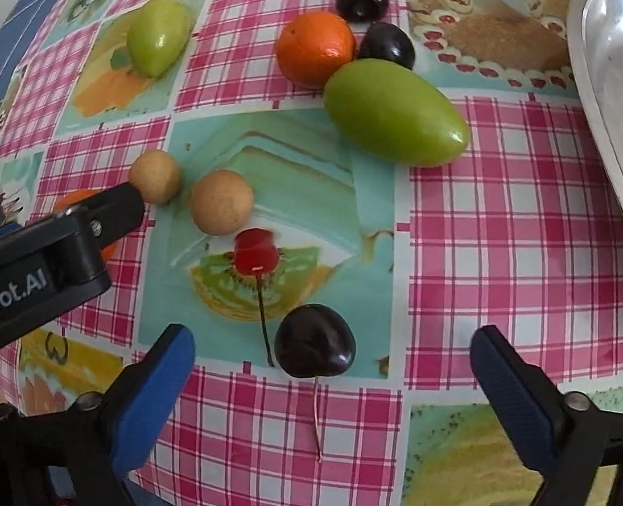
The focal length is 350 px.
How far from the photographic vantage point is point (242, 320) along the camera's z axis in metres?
0.14

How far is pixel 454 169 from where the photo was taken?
0.427 feet

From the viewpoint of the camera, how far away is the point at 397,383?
4.75 inches

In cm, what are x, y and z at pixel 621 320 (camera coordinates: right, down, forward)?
(12.9, 3.1, 10.1)

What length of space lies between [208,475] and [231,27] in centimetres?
23.7

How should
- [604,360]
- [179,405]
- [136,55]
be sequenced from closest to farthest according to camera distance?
1. [604,360]
2. [179,405]
3. [136,55]

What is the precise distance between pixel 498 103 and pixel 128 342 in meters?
0.21

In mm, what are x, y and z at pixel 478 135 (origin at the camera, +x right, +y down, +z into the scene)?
(71, -49, 130)

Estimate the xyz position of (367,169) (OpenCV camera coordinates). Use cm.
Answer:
(2.3, -3.4, 13.9)

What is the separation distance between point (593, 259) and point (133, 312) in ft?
0.68

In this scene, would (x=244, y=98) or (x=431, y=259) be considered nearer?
(x=431, y=259)

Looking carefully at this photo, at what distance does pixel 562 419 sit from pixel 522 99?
0.14 meters

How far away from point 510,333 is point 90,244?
0.447ft

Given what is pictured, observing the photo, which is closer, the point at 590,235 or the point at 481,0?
the point at 590,235

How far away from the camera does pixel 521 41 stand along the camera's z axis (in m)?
0.13

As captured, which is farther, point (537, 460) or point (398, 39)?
point (398, 39)

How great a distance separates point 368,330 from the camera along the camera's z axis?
12.7cm

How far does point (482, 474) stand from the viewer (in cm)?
10.4

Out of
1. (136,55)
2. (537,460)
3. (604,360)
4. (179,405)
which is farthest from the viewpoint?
(136,55)

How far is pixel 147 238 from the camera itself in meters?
0.16

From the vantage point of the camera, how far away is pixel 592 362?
4.02 inches

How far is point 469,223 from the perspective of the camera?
0.12 m

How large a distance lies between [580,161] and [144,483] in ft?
0.84
